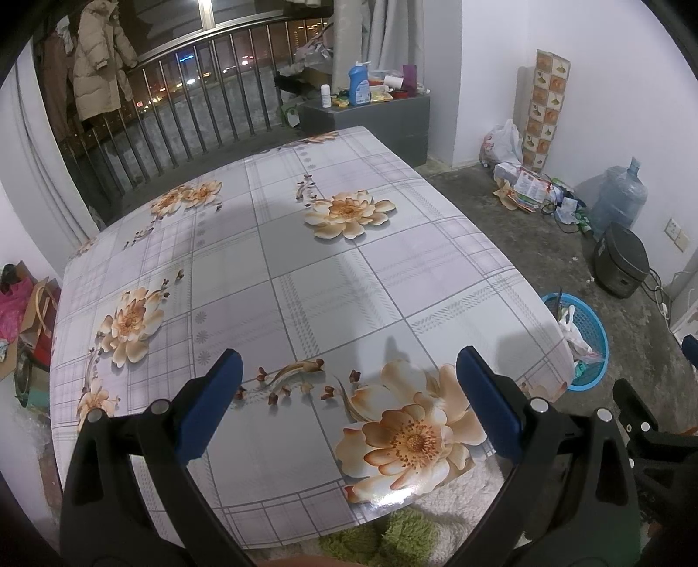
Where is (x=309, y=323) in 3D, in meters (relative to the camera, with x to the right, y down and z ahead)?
(-0.038, 0.041, 0.237)

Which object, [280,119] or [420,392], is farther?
[280,119]

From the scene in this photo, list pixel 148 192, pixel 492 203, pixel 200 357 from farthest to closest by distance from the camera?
pixel 148 192 > pixel 492 203 > pixel 200 357

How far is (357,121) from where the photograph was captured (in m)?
0.977

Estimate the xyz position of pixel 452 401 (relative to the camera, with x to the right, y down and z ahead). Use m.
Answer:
(0.076, 0.093, 0.178)

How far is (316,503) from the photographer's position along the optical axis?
0.136 metres

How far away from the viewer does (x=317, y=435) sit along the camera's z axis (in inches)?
6.74

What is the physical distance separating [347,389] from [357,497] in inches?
3.40

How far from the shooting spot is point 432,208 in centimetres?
33.5

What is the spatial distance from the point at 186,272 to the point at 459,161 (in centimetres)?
146.8

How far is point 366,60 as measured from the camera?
107.9 centimetres

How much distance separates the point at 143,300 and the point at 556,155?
188.4cm

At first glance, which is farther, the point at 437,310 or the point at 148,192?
the point at 148,192

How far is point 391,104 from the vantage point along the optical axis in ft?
3.260

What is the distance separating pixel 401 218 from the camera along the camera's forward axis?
1.057ft

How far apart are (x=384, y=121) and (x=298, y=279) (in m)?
1.055

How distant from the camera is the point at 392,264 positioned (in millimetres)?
276

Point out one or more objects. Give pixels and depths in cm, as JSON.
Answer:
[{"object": "flowered table", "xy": [305, 271], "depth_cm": 27.9}]
